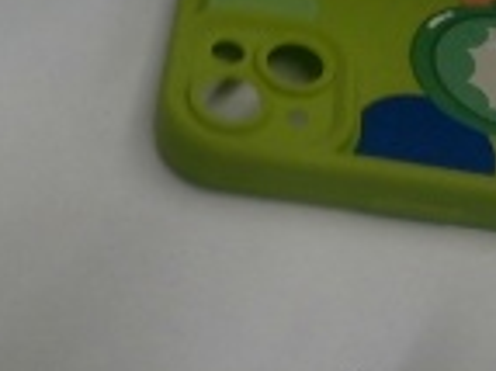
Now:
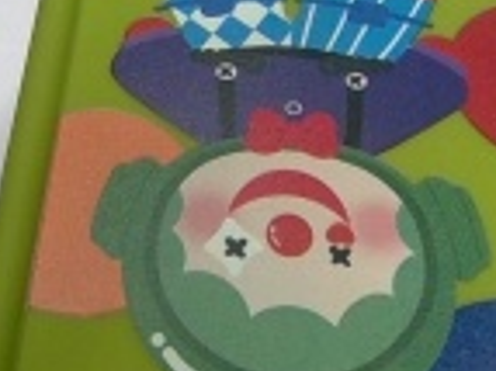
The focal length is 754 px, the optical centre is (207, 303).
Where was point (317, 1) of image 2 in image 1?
out of view
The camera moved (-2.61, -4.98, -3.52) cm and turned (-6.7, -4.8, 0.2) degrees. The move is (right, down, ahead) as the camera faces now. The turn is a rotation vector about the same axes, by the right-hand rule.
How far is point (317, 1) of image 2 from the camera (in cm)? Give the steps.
Same point in image 1: out of view, so can't triangulate
Depth ≈ 9.8 cm
